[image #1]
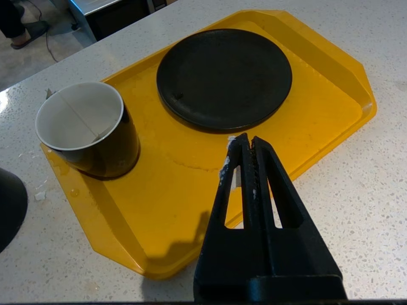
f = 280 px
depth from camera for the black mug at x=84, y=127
13.7 in.
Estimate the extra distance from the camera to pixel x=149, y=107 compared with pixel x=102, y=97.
3.5 in.
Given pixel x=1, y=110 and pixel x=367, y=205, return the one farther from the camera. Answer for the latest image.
Pixel x=1, y=110.
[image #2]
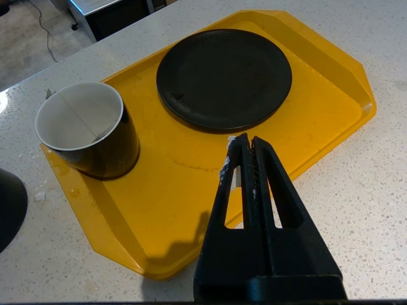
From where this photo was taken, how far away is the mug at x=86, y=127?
13.8 in.
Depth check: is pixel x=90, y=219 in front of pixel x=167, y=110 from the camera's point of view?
Yes.
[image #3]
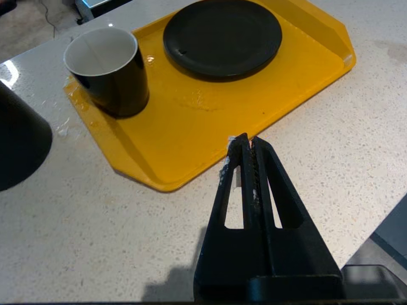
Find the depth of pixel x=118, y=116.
16.1 in.
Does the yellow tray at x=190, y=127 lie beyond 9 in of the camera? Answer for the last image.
Yes.
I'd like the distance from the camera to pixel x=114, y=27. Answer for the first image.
62.4 in.
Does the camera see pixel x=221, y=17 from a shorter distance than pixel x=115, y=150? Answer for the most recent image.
No.
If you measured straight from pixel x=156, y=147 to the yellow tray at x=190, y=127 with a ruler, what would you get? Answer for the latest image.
2.2 in.
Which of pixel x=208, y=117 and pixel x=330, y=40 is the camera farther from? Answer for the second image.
Pixel x=330, y=40.
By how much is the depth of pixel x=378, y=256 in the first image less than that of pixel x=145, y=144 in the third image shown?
4.1 in.
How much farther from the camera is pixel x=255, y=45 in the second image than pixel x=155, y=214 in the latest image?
4.0 in.
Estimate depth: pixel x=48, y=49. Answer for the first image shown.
67.7 in.
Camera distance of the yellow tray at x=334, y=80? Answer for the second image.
16.2 in.
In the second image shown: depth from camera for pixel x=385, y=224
12.0 in.
